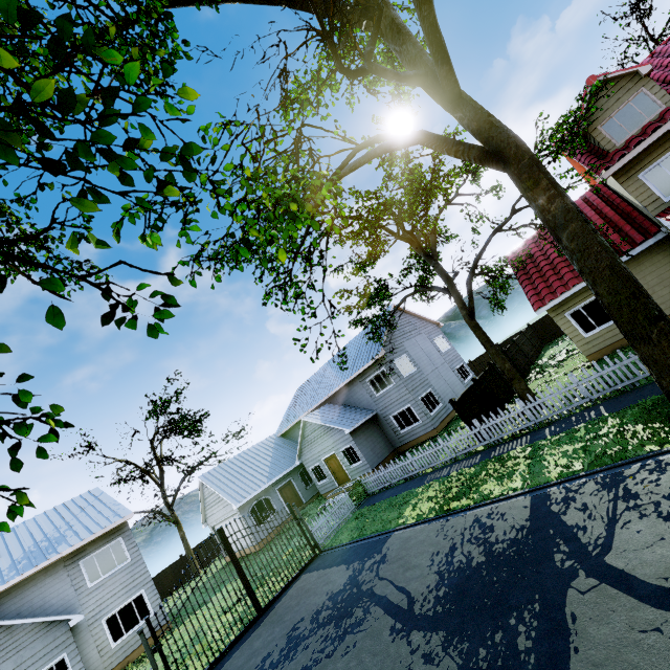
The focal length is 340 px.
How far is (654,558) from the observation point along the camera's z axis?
199 inches

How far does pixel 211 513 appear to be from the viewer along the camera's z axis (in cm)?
2623

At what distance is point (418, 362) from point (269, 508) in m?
15.4

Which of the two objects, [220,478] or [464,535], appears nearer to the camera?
[464,535]

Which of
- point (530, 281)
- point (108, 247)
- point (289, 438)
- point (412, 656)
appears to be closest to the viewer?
point (108, 247)

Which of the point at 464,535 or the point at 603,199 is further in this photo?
the point at 603,199

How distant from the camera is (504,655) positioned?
5121mm

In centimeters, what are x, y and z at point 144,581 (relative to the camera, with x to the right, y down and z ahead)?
(-1041, 1351, 1836)

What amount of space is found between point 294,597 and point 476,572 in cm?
809

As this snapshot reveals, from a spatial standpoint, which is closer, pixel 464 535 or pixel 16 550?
pixel 464 535

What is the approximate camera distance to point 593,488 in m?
7.50

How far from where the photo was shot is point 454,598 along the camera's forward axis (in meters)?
6.96

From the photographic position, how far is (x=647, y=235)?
13203mm

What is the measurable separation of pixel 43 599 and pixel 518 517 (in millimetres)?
21536

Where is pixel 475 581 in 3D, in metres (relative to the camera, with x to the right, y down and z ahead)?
(2.96, 5.18, 7.04)

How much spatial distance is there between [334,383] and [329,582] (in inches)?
616

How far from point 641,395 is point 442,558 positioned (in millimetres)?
7480

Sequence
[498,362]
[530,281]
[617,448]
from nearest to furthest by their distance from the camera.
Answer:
[617,448] < [498,362] < [530,281]

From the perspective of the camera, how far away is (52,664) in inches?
521

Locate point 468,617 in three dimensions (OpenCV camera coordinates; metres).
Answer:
(2.50, 5.28, 6.27)

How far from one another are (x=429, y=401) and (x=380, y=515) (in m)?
10.5

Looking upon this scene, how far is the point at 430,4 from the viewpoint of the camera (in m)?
7.69

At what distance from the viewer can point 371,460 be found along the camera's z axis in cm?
2206
